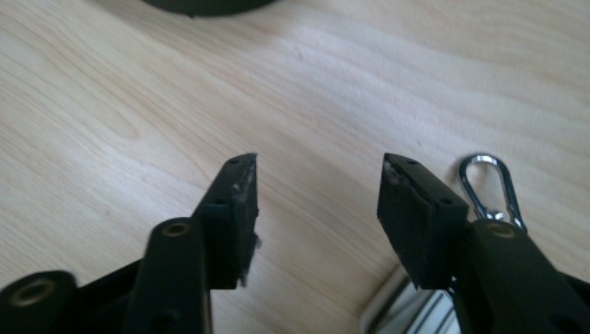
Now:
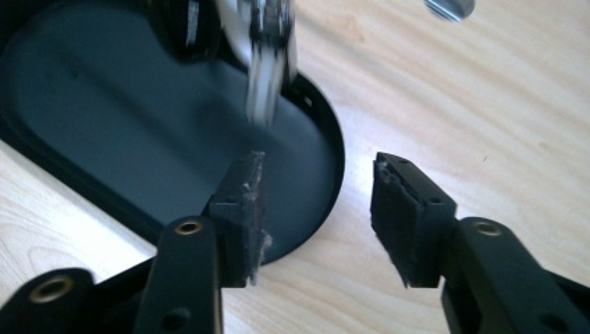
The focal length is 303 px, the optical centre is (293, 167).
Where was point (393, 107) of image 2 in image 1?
out of view
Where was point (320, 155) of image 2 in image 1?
out of view
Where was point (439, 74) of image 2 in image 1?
out of view
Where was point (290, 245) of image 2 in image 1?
out of view
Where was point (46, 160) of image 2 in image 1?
out of view
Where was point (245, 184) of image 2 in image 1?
on the gripper
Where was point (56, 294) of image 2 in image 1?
on the gripper
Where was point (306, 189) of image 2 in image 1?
out of view
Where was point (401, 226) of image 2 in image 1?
on the gripper
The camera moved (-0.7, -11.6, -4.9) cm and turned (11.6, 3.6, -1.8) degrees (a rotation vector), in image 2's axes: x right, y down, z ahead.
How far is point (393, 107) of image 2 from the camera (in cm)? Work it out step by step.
Match in image 1: out of view, so can't triangulate
Estimated depth ≈ 25.1 cm
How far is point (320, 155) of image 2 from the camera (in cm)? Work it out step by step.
Match in image 1: out of view, so can't triangulate
Estimated depth ≈ 23.4 cm
